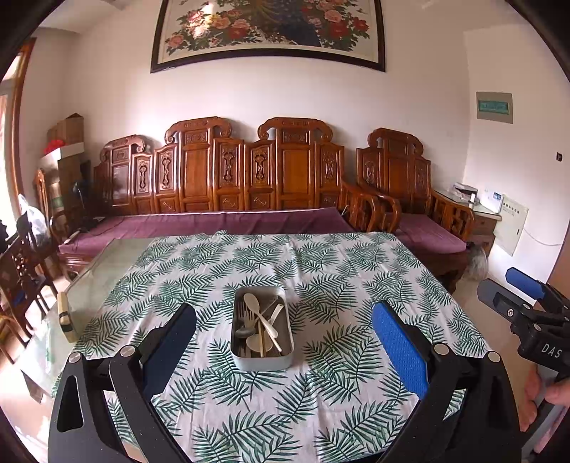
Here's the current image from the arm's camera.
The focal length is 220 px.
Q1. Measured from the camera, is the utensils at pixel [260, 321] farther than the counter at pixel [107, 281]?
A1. no

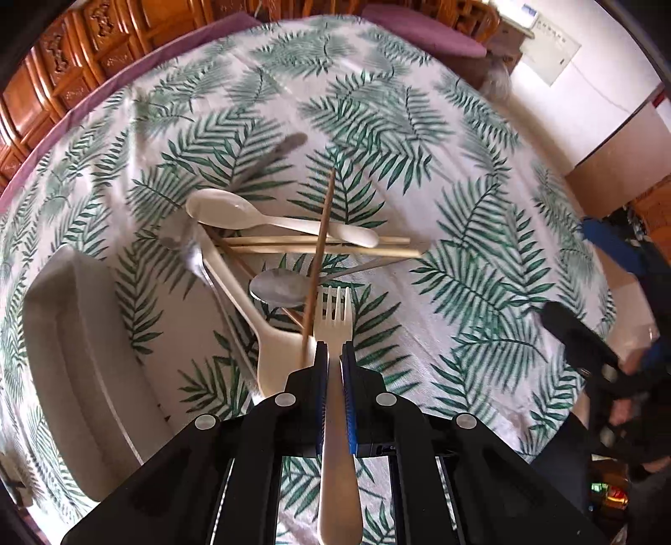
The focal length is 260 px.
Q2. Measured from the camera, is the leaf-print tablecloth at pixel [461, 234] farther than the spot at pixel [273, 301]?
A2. yes

